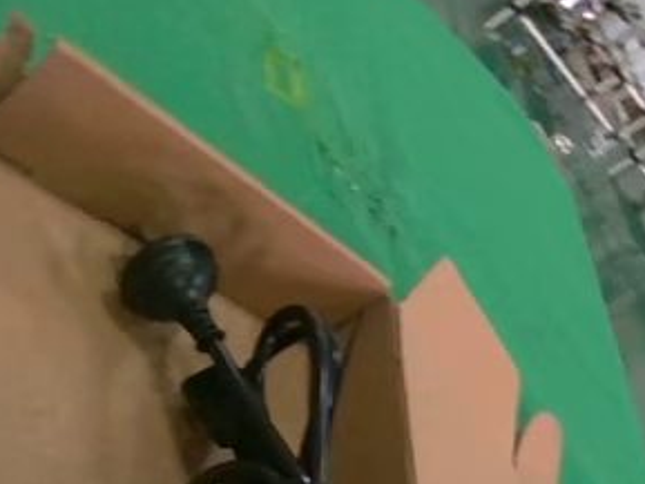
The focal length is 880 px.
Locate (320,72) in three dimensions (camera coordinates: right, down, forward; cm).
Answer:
(0.0, -10.9, 58.8)

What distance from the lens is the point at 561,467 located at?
0.555 metres

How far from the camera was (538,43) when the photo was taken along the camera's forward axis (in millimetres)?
4493

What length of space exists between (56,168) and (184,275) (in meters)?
0.060

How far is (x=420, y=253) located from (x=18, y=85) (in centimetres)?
31.0

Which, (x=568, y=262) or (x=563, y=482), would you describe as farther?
(x=568, y=262)

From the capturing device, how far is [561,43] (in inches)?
183.87

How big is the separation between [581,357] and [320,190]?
0.996 ft

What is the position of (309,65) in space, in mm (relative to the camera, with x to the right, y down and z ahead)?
(-7, -112, 580)

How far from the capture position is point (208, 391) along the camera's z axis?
0.320 meters

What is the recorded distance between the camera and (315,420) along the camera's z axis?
0.997 feet

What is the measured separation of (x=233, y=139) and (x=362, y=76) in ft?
0.663

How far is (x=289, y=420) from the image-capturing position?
1.232 feet

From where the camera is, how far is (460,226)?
25.07 inches

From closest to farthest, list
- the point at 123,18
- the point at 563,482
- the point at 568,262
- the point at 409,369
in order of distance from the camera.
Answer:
1. the point at 409,369
2. the point at 123,18
3. the point at 563,482
4. the point at 568,262

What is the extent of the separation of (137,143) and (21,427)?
0.360 feet

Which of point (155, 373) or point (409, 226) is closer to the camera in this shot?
point (155, 373)

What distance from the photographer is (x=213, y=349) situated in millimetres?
316

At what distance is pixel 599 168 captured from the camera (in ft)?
14.788

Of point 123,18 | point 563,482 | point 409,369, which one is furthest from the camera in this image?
point 563,482

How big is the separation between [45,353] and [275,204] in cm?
10.6

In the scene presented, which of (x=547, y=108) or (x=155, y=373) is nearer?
(x=155, y=373)

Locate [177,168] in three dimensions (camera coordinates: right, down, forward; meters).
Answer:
(-0.053, -0.027, 0.338)
